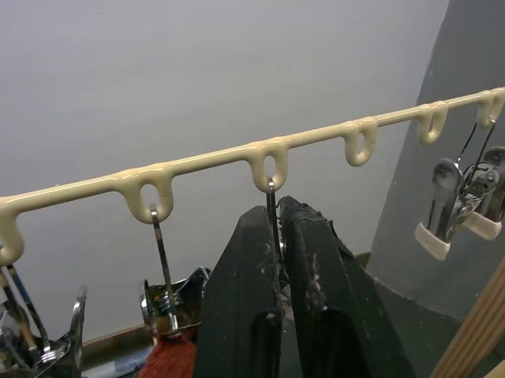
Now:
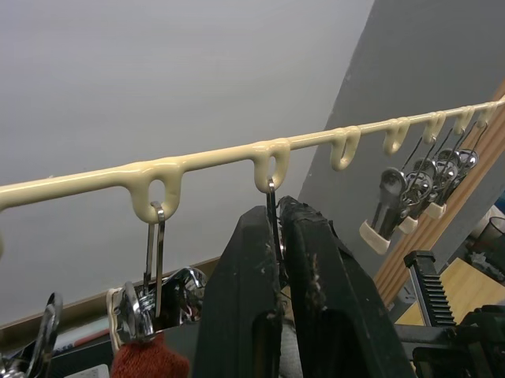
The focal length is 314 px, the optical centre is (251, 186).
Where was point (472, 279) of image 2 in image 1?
out of view
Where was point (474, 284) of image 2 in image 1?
out of view
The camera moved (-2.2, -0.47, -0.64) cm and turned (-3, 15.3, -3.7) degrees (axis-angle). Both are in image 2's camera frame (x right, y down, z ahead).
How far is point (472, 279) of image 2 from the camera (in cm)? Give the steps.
Match in image 1: out of view, so can't triangulate
Depth: about 51.4 cm
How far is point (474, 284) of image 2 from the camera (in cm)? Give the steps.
Match in image 1: out of view, so can't triangulate
Depth: about 50.3 cm
